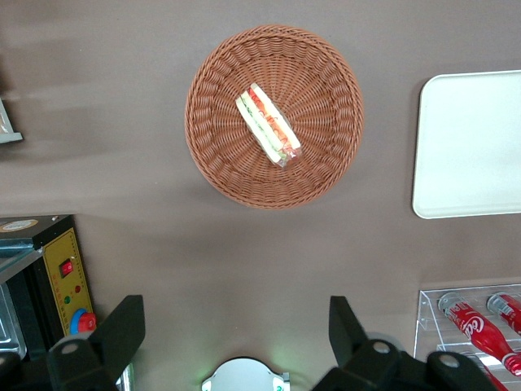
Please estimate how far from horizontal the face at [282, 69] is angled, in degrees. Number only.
2

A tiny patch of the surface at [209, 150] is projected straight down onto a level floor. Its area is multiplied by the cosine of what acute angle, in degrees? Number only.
56

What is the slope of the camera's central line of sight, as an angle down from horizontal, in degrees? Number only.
75

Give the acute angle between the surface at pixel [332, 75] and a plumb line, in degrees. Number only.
27

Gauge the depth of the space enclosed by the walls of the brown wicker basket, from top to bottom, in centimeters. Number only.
4.7

